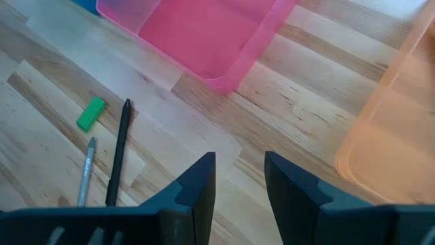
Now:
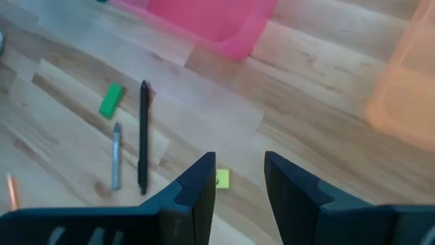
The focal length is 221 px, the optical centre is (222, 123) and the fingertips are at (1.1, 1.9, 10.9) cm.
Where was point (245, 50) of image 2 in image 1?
[231, 85]
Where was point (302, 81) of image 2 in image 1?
[281, 123]
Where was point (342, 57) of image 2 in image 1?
[319, 106]
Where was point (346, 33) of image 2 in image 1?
[324, 84]
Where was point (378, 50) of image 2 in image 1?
[351, 105]
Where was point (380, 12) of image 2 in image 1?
[355, 71]
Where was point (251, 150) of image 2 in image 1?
[225, 184]
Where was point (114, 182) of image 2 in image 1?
[81, 198]
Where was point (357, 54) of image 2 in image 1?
[333, 106]
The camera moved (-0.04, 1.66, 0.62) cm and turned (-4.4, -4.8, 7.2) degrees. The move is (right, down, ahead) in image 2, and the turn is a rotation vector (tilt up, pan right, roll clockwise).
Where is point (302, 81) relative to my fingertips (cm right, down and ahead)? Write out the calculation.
Same point in image 1: (281, 123)
Lens distortion: small
Corrected for the turn = (281, 123) rotated by (4.4, 4.8, -7.2) degrees = (300, 97)
Disparity in y = 97 − 81 = 16 px
Pixels from centre = 97 − 123 = -26 px
Depth = (focal length × move down − pixels from centre × move ahead) ÷ disparity = (221 × 1.66 − (-26) × 0.62) ÷ 16 = (366.86 − (-16.12)) ÷ 16 = 382.98 ÷ 16 = 23.9 cm
Right of the camera = (x − centre x) × depth ÷ focal length = (302 − 222) × 23.9 ÷ 221 = 8.7 cm
Down from the camera = (y − centre y) × depth ÷ focal length = (81 − 123) × 23.9 ÷ 221 = -4.5 cm
From the fingertips = (right, down, depth) − fingertips = (8.7, -4.5, 23.9) − (1.1, 1.9, 10.9) = (7.6, -6.4, 13.0) cm
Between the fingers? no
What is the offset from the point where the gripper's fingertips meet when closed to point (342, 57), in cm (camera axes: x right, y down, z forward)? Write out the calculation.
Same point in image 1: (319, 106)
Lens distortion: small
Corrected for the turn = (319, 106) rotated by (4.4, 4.8, -7.2) degrees = (339, 74)
Disparity in y = 74 − 57 = 17 px
Pixels from centre = 74 − 123 = -49 px
Depth = (focal length × move down − pixels from centre × move ahead) ÷ disparity = (221 × 1.66 − (-49) × 0.62) ÷ 17 = (366.86 − (-30.38)) ÷ 17 = 397.24 ÷ 17 = 23.4 cm
Right of the camera = (x − centre x) × depth ÷ focal length = (342 − 222) × 23.4 ÷ 221 = 12.7 cm
Down from the camera = (y − centre y) × depth ÷ focal length = (57 − 123) × 23.4 ÷ 221 = -7.0 cm
From the fingertips = (right, down, depth) − fingertips = (12.7, -7.0, 23.4) − (1.1, 1.9, 10.9) = (11.6, -8.9, 12.5) cm
Between the fingers? no
